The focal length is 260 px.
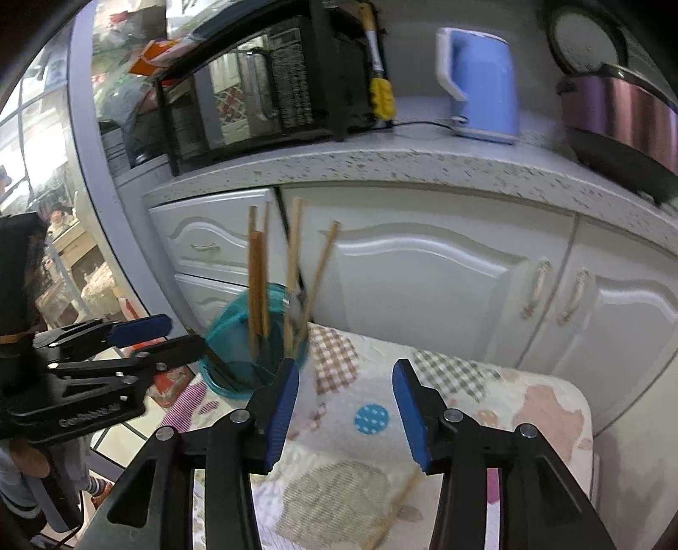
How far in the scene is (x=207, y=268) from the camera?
0.576 metres

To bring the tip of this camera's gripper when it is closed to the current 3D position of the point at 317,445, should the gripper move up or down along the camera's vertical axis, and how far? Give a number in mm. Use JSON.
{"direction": "down", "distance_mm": 132}

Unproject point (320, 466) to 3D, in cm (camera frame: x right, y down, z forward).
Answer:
(-2.3, 18.5, 24.7)

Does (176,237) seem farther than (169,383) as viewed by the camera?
No

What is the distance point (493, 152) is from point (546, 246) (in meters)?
0.145

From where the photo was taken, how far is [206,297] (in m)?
0.646

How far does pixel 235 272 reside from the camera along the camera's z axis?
536 millimetres

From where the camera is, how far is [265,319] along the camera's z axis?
0.275 m

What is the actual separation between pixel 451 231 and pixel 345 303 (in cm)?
24.4

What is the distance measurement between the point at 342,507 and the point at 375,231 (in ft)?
1.174

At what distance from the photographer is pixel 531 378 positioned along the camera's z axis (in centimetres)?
28.3

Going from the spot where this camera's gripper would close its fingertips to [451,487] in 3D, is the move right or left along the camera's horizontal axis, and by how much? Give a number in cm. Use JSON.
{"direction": "right", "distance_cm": 2.7}

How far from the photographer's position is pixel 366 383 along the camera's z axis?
32.7 cm

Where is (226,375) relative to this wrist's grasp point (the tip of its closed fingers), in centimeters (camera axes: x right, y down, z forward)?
(-12.2, 4.3, 11.7)

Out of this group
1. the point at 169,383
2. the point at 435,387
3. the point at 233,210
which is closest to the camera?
the point at 435,387

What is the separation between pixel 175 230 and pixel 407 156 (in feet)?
1.841

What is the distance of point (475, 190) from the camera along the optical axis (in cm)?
26.6

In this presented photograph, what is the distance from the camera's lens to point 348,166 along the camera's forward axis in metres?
0.297

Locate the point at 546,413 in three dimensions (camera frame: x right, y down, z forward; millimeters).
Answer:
(266, 148, 237)

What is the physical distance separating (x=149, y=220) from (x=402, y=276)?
2.307 feet

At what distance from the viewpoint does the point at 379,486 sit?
22.2 centimetres

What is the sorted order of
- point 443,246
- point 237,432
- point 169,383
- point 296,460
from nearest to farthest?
point 237,432 < point 296,460 < point 443,246 < point 169,383

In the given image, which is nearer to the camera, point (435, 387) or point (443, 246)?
point (435, 387)

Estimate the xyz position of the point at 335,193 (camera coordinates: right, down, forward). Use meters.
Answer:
(-0.009, -0.151, 0.351)

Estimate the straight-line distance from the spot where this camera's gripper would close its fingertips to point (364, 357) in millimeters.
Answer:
235

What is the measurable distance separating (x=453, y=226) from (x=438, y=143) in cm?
12.7

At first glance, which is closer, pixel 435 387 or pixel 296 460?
pixel 296 460
